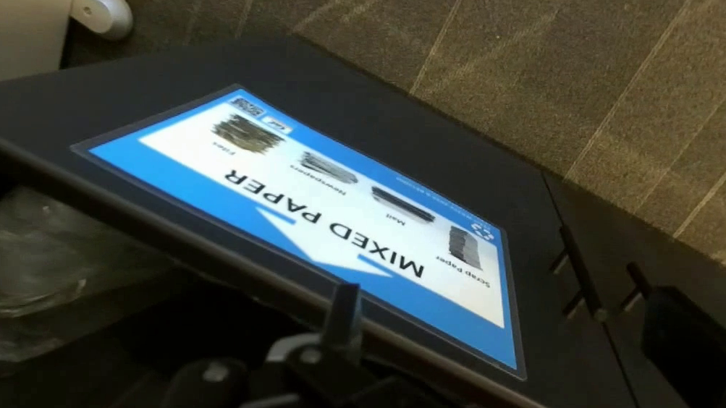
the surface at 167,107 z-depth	15.9 in
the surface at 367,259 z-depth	13.5 in
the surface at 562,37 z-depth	33.2 in
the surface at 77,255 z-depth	14.6 in
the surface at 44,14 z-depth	35.5 in
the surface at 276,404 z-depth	4.3 in
